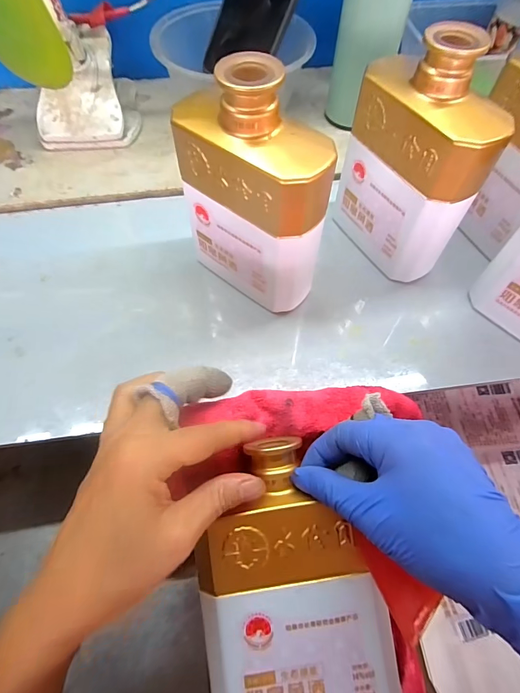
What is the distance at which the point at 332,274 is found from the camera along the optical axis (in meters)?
0.347

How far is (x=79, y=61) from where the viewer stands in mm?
376

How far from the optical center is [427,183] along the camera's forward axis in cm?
26.0

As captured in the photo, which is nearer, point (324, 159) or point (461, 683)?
point (324, 159)

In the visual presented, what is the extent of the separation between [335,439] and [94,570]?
0.135m

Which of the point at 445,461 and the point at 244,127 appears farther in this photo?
the point at 244,127

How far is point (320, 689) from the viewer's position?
0.222m

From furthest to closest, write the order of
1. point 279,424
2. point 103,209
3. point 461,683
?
point 103,209
point 461,683
point 279,424

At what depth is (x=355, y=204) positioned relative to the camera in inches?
13.29

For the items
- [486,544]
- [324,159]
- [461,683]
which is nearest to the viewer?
[486,544]

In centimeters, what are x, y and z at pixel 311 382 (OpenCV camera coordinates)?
(4.0, 2.8, 29.7)

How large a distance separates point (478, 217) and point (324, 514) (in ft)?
0.980

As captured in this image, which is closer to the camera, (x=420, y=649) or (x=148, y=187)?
(x=420, y=649)

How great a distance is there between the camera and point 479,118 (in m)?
0.237

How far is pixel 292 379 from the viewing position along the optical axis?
29.8cm

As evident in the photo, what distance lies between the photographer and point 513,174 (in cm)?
30.7

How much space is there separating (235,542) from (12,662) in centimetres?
11.1

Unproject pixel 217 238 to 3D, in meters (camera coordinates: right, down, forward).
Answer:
(-0.033, -0.085, 0.297)

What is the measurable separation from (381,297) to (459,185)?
10.6 centimetres

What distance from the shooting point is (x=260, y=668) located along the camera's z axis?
221mm

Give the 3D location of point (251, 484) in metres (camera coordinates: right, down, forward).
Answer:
(-0.005, 0.078, 0.220)

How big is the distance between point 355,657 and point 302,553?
0.065 metres

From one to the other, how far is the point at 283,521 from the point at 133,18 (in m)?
0.537
